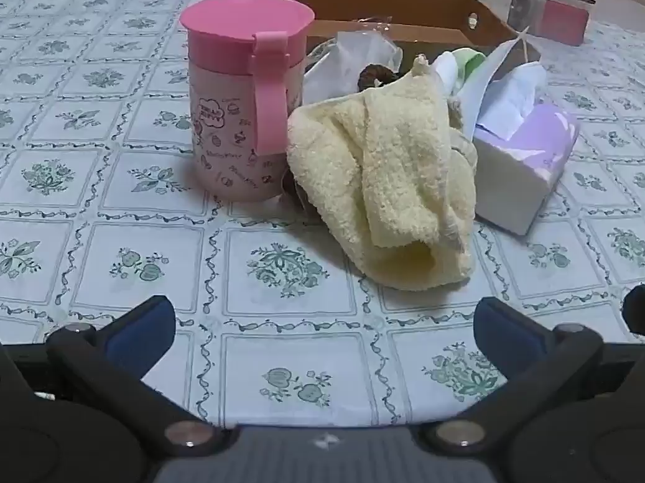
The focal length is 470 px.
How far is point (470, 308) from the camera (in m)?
0.292
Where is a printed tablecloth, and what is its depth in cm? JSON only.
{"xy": [27, 180], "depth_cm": 32.8}
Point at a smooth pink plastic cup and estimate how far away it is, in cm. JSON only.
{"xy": [245, 99], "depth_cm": 29.3}
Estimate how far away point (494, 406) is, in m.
0.065
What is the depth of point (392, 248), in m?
0.289
